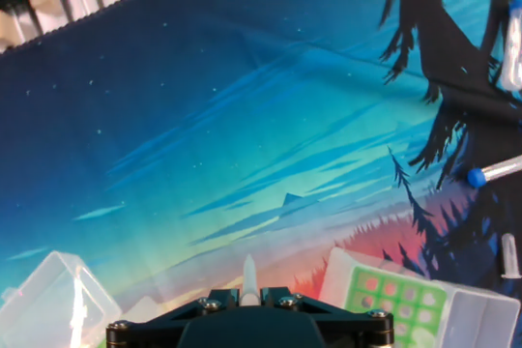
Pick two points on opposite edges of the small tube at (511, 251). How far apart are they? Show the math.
Physical size ≈ 5.3 cm
Endpoints: (511, 234), (511, 278)
Size in pixels = 278 − 234 = 44 px
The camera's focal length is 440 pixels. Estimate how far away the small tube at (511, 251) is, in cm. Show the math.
Distance from the camera = focal length × physical size / size in pixels = 440 × 5.3 / 44 = 53.0 cm
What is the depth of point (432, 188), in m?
0.532
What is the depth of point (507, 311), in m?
0.447
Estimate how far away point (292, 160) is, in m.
0.532
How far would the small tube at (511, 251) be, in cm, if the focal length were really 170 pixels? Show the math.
Distance from the camera = focal length × physical size / size in pixels = 170 × 5.3 / 44 = 20.5 cm
